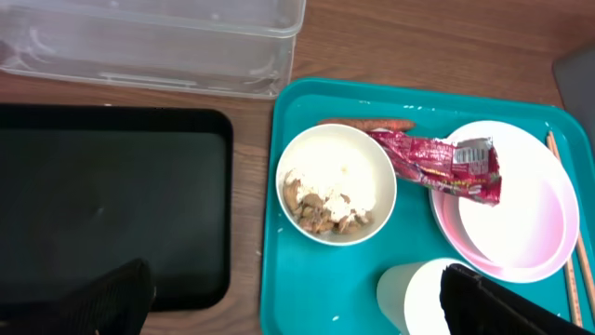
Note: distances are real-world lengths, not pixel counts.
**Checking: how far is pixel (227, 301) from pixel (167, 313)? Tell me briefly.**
Just about 5.6 cm.

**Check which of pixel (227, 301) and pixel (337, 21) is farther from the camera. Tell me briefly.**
The farther one is pixel (337, 21).

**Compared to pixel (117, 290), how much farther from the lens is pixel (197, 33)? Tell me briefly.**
18.7 cm more distance.

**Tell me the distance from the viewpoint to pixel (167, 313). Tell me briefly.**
About 28.5 cm.

